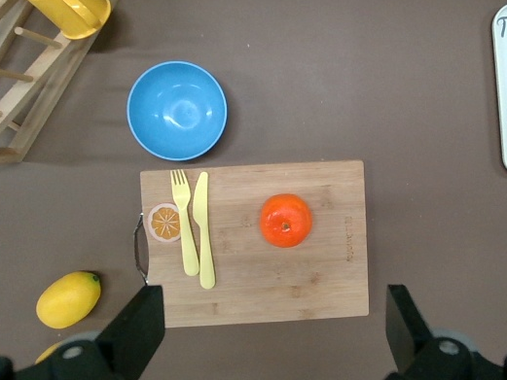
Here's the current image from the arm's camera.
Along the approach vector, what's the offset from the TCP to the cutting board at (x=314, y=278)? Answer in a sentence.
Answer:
Looking down the gripper's axis, the fingertips are behind the cutting board at (x=314, y=278) by 387 mm.
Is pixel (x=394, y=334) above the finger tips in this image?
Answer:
No.
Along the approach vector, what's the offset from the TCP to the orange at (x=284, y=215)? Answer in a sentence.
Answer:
Looking down the gripper's axis, the fingertips are behind the orange at (x=284, y=215) by 343 mm.
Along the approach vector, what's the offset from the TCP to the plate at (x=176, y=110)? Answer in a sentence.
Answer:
Looking down the gripper's axis, the fingertips are behind the plate at (x=176, y=110) by 398 mm.
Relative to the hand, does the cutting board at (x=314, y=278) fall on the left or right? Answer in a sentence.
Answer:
To grasp the cutting board at (x=314, y=278), the jaws have to slide right.
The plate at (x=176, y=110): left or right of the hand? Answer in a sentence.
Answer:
To bring the tool in line with the plate at (x=176, y=110), nudge it left.
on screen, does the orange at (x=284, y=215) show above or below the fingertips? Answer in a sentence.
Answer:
In the camera image, the orange at (x=284, y=215) is above the fingertips.
